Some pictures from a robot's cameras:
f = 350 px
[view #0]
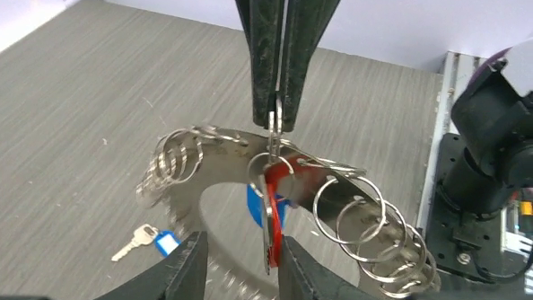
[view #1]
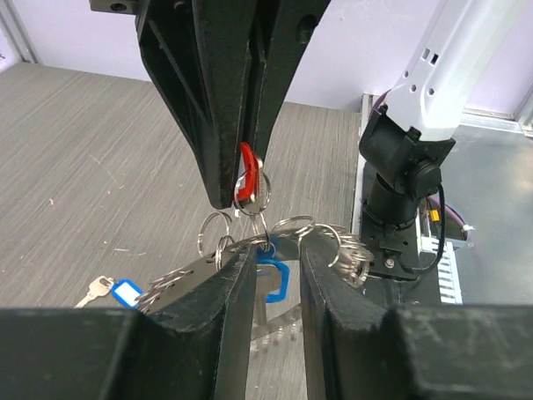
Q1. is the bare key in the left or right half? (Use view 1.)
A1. left

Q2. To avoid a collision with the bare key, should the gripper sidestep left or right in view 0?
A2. right

